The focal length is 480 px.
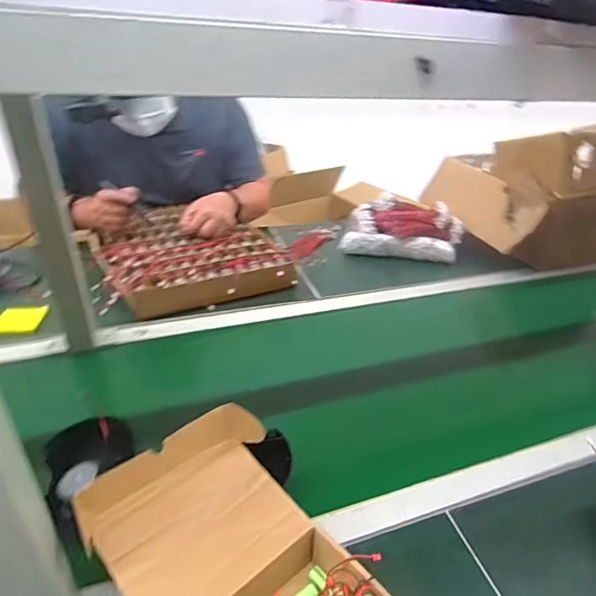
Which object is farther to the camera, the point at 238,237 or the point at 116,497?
the point at 238,237

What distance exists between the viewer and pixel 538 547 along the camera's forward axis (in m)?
0.499

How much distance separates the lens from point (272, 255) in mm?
984

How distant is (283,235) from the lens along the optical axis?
1.242 meters

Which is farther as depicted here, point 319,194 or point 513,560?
point 319,194

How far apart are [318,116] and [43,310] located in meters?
1.421

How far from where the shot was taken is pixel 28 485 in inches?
15.41

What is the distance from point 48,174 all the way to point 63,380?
0.312m

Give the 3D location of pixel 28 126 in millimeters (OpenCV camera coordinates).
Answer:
(-330, -214, 643)

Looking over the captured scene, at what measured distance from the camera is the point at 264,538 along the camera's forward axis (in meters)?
0.472

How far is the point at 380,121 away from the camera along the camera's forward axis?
6.018ft

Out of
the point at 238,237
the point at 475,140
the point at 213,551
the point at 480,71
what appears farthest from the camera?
the point at 475,140

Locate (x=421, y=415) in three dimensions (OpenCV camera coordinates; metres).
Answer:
(0.225, 0.212, 0.847)

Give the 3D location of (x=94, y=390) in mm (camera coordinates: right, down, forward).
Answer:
(-320, 148, 817)

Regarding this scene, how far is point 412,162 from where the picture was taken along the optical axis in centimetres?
173.8

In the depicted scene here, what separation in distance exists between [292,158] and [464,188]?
105.4 centimetres

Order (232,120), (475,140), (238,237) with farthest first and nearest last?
1. (475,140)
2. (232,120)
3. (238,237)

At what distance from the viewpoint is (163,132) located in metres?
1.114

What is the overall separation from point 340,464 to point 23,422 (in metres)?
0.500

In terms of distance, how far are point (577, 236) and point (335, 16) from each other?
1.117 meters

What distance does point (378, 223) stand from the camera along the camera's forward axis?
113.2 cm

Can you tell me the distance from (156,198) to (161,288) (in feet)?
1.435

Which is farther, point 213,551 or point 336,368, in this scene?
point 336,368
